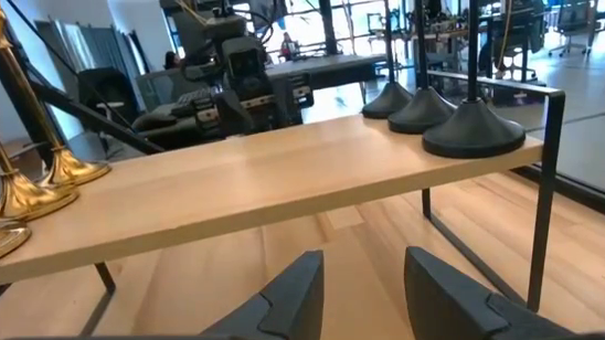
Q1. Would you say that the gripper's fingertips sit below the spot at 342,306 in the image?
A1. no

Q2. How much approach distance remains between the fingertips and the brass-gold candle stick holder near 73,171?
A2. 20.7 cm

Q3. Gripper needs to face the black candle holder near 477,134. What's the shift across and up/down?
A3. right by 8.3 cm / up by 1.4 cm

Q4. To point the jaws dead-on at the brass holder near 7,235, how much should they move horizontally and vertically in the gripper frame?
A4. left by 21.2 cm / down by 4.1 cm

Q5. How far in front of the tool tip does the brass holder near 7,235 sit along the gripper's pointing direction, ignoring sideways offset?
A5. 10.1 cm

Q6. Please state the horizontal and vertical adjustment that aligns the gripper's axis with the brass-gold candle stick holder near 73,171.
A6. left by 24.2 cm / down by 3.1 cm

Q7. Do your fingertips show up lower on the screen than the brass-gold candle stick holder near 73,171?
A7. yes

